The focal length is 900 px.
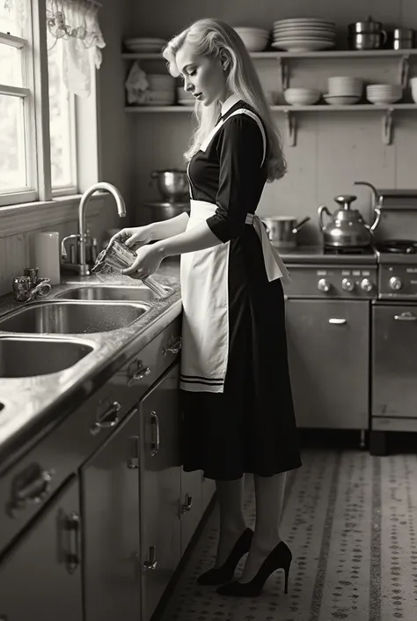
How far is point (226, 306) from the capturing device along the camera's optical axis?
2584mm

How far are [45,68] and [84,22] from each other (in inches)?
20.3

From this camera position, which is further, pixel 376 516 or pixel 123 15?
pixel 123 15

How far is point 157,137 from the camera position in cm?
470

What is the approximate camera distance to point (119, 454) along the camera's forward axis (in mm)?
2115

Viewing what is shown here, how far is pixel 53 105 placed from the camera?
379 cm

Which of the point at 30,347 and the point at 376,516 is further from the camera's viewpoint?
the point at 376,516

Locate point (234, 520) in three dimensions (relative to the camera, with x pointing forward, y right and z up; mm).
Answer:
(2859, 83, -666)

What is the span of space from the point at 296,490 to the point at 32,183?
168cm

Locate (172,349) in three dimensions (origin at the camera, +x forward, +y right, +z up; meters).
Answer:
(2.64, -0.10, -0.11)

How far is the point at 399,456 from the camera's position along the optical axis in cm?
423

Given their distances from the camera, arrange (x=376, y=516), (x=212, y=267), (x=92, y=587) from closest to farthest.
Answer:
(x=92, y=587)
(x=212, y=267)
(x=376, y=516)

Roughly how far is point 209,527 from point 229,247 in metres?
1.32

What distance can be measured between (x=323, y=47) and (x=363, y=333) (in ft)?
4.57

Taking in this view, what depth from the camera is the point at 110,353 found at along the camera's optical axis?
204 cm

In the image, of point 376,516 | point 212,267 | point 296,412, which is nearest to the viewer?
point 212,267

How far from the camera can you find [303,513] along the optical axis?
356cm

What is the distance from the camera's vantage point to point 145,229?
9.23 ft

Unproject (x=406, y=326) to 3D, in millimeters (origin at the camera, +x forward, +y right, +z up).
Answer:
(4055, 895, -71)

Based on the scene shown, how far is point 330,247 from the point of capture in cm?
426

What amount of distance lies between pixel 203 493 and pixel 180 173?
1698mm

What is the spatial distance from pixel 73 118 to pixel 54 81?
0.82 ft

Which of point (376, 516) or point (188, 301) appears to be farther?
point (376, 516)
